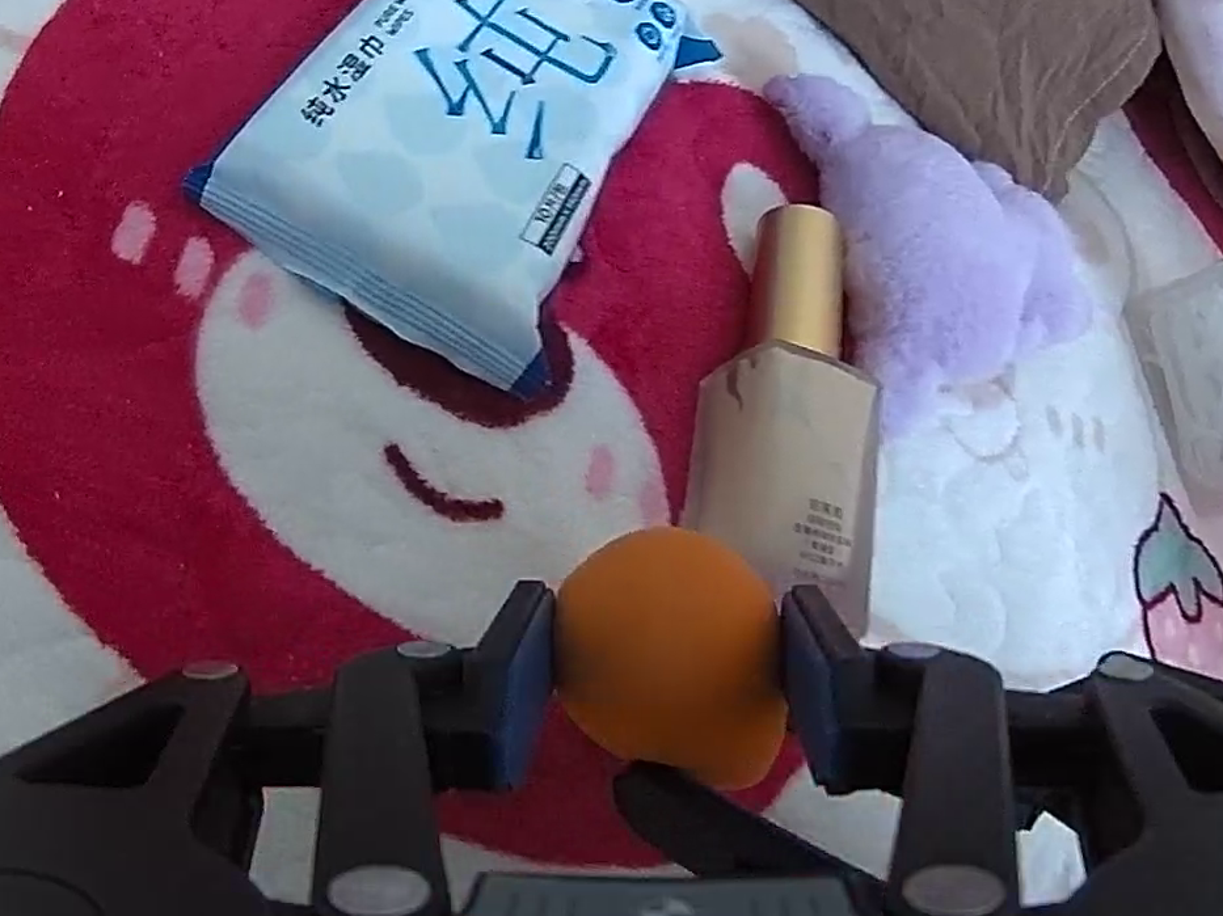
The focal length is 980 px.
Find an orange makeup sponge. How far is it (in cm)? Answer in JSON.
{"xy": [671, 621], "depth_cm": 13.6}
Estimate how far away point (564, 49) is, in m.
0.219
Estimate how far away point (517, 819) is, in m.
0.173
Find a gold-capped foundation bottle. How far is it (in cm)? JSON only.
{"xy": [789, 412], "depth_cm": 21.7}
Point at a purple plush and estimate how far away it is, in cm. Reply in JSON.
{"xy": [940, 241], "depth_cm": 25.0}
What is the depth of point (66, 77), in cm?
17.4
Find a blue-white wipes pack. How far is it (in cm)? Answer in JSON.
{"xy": [442, 150], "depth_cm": 19.8}
